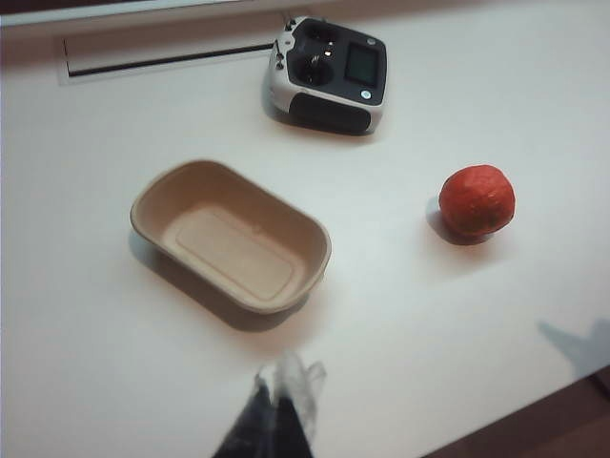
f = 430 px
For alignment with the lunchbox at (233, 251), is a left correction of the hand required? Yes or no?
Yes.
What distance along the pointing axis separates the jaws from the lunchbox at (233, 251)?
Roughly 12.2 in.
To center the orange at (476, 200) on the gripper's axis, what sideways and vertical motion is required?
Right 6.6 in, down 4.1 in.
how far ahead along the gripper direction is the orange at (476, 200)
Roughly 12.9 in.
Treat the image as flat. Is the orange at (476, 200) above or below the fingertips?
Above.
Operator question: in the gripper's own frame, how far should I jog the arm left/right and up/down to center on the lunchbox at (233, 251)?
Left 2.9 in, down 6.0 in.
